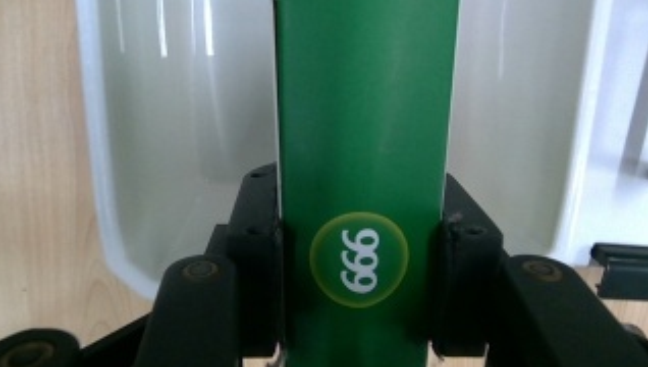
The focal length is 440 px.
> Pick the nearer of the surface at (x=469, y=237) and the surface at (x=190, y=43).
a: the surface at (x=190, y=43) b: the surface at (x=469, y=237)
b
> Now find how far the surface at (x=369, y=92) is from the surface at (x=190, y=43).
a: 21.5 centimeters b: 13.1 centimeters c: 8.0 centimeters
a
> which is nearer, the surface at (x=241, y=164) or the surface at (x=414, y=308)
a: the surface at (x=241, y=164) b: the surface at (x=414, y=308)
b
